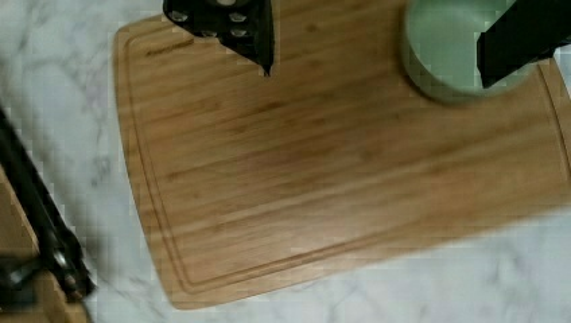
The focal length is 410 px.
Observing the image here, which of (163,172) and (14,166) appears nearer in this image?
(14,166)

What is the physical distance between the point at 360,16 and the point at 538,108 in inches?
7.60

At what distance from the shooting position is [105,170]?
41.6 cm

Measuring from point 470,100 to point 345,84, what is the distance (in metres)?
0.116

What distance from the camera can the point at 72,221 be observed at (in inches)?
16.08

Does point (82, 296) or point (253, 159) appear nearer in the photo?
point (82, 296)

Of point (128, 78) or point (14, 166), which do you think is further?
point (128, 78)

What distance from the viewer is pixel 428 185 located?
391mm

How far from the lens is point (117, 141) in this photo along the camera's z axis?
42.1 centimetres

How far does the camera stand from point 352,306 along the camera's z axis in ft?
1.263

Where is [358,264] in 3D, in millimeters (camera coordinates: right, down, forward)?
(62, 99, 382)

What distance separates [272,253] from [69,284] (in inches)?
6.48

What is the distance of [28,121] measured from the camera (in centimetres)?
42.8

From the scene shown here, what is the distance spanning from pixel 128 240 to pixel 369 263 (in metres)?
0.231

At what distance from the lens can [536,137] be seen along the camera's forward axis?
1.295 ft

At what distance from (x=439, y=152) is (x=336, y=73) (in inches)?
4.96

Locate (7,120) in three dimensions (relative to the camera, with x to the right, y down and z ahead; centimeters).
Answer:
(-23.3, -3.0, 34.1)

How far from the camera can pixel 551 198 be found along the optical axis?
1.271 feet

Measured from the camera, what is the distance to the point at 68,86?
433mm

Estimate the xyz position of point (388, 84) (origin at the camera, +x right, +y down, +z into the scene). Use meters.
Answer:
(0.095, -0.072, 0.408)

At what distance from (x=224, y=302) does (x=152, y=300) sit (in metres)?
0.071
